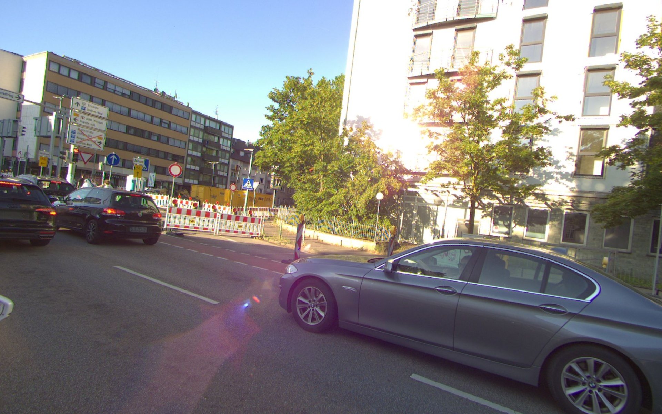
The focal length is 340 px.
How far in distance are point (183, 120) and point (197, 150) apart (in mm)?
6413

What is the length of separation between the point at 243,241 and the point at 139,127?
55.8m

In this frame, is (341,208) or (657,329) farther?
(341,208)

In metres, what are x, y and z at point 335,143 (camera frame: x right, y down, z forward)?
(0.18, -3.84, 18.56)

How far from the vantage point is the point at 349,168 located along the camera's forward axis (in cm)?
1841

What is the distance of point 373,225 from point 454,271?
1308 centimetres

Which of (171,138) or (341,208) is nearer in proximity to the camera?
(341,208)

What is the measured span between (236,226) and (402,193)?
417 inches

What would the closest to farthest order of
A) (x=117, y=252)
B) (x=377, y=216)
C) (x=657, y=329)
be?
(x=657, y=329) < (x=117, y=252) < (x=377, y=216)

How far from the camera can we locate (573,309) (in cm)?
312

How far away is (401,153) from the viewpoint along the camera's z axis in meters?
20.6

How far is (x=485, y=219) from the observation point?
1820cm

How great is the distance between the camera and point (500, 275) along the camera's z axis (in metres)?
3.72

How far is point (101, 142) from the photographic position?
21115 millimetres

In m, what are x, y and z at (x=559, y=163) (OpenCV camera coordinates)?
(11.17, -2.50, 16.76)

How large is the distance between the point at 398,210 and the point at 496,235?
5.51m

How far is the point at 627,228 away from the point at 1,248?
21.8m

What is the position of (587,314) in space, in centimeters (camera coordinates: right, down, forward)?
(229, 85, 306)

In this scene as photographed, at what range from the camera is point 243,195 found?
5026 centimetres

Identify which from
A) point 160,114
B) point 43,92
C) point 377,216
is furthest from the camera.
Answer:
point 160,114

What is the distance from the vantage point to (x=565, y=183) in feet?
54.4

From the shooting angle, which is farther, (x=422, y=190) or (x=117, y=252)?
(x=422, y=190)

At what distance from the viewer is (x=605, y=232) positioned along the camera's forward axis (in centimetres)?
1588
